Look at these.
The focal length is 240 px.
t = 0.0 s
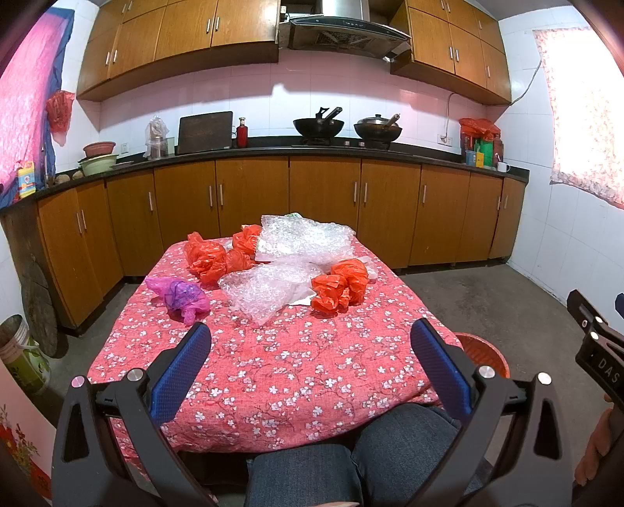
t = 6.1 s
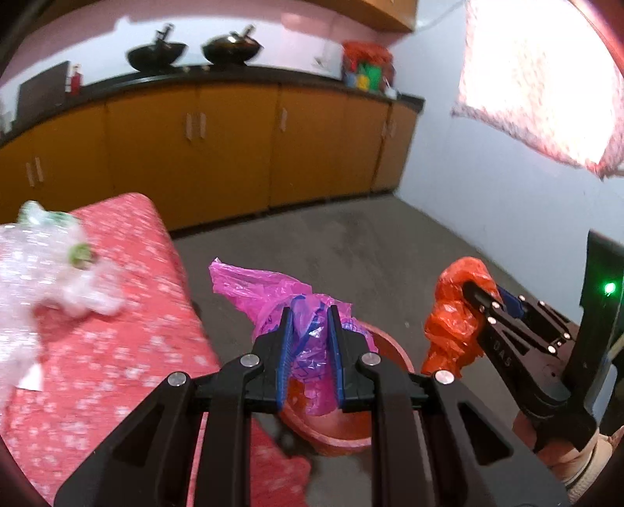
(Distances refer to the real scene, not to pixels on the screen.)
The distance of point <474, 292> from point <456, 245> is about 152.0 cm.
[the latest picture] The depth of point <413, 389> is 6.6 cm.
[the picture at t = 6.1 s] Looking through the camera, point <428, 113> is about 143.5 cm away.
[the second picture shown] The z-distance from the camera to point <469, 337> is 14.2 cm.
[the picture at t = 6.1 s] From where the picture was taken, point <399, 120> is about 141.0 cm away.
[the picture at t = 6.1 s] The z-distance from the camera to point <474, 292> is 16.7 cm.
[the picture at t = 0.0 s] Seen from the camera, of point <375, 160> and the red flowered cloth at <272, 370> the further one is point <375, 160>.
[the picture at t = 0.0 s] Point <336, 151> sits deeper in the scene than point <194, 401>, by 94.0 cm.
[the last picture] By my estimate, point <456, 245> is 142.5 cm from the camera.
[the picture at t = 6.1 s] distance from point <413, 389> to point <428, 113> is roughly 195.0 cm
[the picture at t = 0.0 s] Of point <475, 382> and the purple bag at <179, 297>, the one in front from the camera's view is point <475, 382>.
